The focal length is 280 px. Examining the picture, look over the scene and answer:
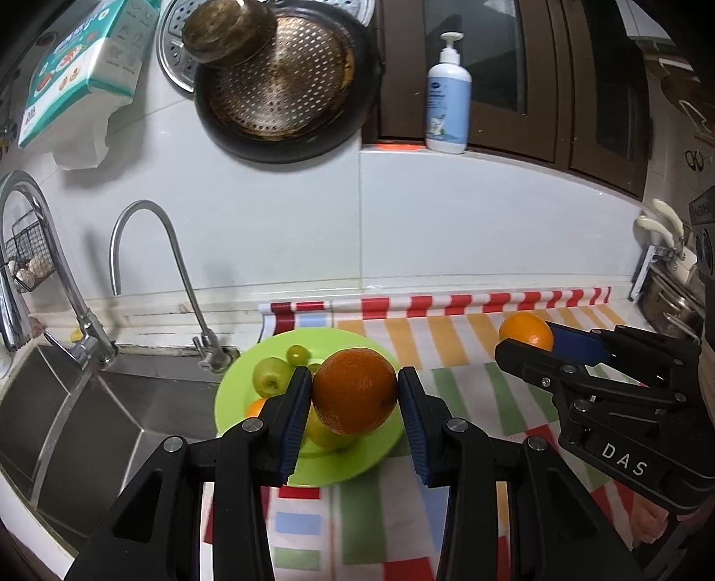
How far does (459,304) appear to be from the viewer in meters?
0.417

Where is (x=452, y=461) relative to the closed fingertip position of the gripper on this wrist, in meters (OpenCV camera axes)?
(0.029, 0.012, -0.062)

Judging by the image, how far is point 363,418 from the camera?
0.111 meters

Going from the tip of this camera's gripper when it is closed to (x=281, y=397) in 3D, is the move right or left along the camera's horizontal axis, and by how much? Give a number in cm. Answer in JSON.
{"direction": "left", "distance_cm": 2.8}

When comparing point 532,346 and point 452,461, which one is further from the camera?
point 532,346

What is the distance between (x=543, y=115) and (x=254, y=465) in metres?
0.584

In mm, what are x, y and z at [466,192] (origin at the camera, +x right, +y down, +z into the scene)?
(157, -156, 342)

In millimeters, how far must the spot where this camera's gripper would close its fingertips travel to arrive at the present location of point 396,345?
258

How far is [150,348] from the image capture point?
1.258 ft

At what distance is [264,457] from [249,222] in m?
0.346

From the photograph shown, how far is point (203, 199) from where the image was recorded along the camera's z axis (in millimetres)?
325

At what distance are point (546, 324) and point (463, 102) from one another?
1.040ft

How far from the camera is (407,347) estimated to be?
37.7 centimetres

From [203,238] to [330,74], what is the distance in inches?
11.26

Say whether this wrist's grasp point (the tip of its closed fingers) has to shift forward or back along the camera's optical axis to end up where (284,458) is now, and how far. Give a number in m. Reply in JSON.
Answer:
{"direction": "back", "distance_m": 0.060}

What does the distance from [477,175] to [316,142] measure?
22.1 centimetres

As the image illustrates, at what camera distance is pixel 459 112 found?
0.282m

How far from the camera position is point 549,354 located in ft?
0.359

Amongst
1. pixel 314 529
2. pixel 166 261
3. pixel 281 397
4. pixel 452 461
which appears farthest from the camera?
pixel 166 261

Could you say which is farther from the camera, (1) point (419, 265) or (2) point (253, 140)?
(1) point (419, 265)

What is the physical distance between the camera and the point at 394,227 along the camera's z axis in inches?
14.57

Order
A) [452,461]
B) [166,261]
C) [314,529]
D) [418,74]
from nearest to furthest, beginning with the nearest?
[452,461], [314,529], [418,74], [166,261]

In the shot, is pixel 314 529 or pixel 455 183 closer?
pixel 314 529

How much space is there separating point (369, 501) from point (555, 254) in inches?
19.30

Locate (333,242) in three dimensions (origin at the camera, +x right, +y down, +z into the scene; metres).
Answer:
(-0.030, -0.086, 0.379)

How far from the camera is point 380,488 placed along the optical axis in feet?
0.708

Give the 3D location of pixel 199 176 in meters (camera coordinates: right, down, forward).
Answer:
(-0.212, -0.175, 0.304)
